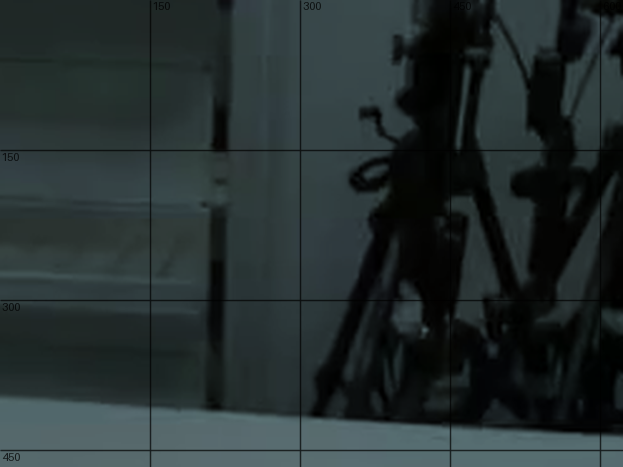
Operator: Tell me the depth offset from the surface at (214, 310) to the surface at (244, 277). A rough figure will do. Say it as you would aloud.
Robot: Fifty-four centimetres
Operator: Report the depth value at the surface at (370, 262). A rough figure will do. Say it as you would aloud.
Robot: One hundred nineteen centimetres
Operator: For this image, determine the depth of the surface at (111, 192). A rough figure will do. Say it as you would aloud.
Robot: One hundred twenty-seven centimetres
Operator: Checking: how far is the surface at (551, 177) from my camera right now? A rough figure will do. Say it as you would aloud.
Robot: One hundred centimetres
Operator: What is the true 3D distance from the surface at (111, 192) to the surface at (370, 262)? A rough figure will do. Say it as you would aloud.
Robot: Forty-one centimetres
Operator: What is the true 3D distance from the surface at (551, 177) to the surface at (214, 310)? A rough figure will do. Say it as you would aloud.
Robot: Forty-four centimetres
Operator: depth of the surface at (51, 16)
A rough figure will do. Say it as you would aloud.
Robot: One hundred twenty-two centimetres
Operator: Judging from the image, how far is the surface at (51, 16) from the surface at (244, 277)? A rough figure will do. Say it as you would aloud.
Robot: Forty-eight centimetres
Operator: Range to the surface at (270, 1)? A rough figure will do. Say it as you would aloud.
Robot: One hundred thirty-six centimetres
